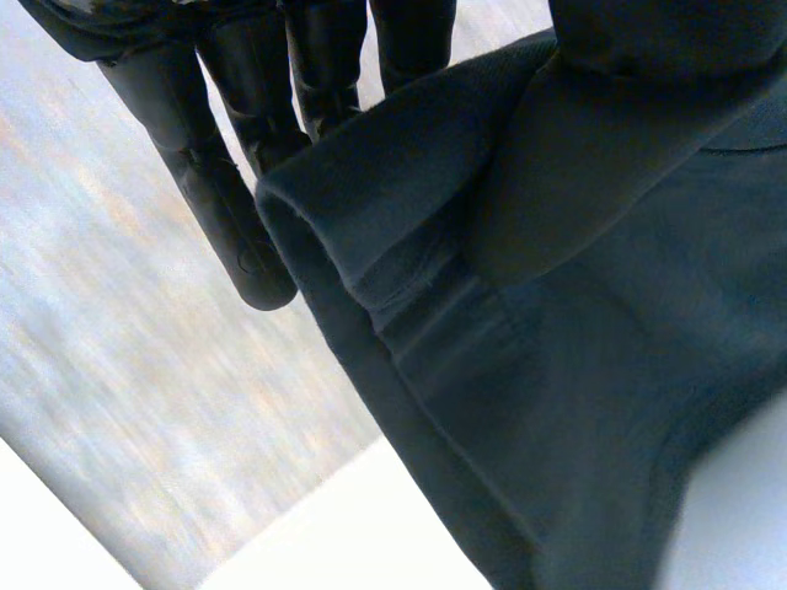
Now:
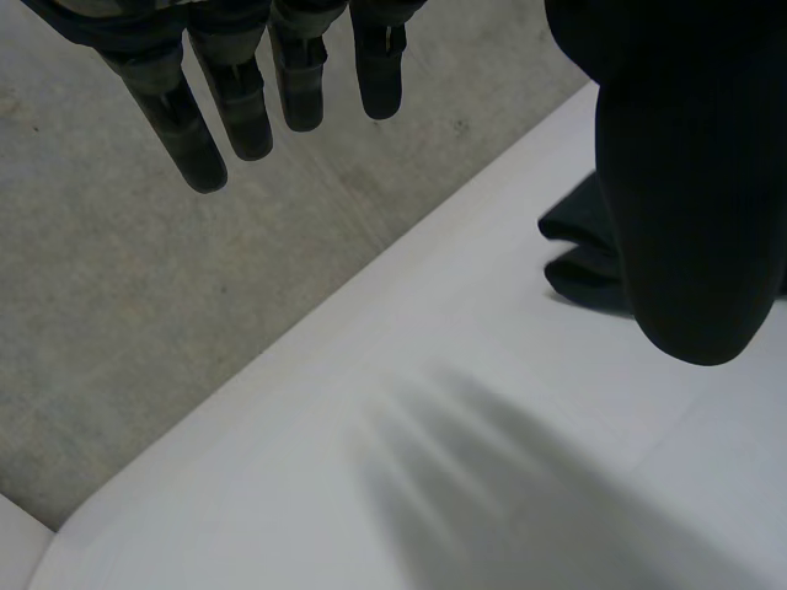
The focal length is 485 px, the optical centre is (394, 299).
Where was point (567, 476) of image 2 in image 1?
out of view
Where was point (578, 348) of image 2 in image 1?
out of view
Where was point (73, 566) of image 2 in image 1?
out of view
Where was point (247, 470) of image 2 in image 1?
out of view
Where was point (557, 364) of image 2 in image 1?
out of view
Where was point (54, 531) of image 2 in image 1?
out of view
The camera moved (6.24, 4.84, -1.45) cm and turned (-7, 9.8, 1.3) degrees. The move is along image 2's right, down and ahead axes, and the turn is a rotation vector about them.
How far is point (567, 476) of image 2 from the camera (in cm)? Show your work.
Same point in image 1: out of view, so can't triangulate
Estimated depth ≈ 20.7 cm
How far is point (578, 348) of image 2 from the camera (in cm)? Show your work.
Same point in image 1: out of view, so can't triangulate
Estimated depth ≈ 27.0 cm
